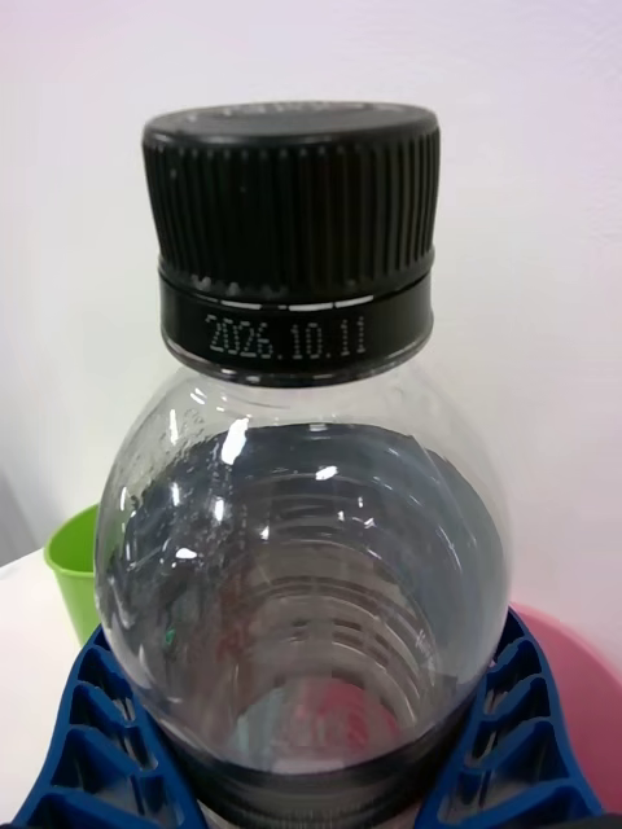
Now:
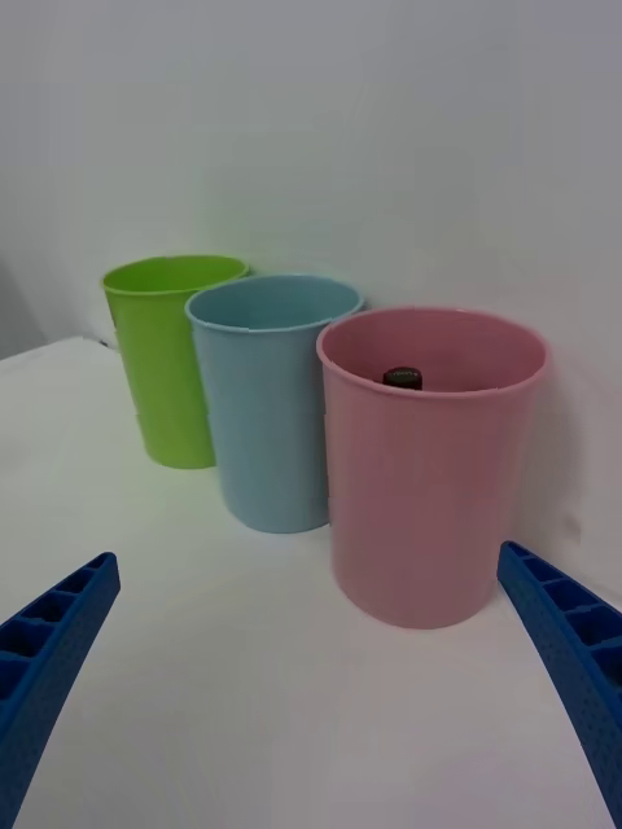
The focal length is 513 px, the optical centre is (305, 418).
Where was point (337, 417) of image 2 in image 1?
out of view
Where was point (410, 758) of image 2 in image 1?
out of view
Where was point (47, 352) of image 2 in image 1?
[21, 568]
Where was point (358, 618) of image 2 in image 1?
out of view
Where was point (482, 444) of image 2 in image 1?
out of view
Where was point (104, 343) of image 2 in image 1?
hidden
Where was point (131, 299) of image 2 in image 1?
[75, 582]
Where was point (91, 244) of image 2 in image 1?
[66, 454]
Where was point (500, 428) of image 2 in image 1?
out of view
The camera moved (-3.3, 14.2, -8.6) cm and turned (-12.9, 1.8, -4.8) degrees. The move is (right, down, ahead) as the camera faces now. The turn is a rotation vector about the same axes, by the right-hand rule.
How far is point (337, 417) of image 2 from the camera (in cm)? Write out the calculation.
Match in image 1: out of view, so can't triangulate
Depth by eye ≈ 36.3 cm
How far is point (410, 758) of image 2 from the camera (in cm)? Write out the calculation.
Match in image 1: out of view, so can't triangulate
Depth by eye ≈ 33.1 cm
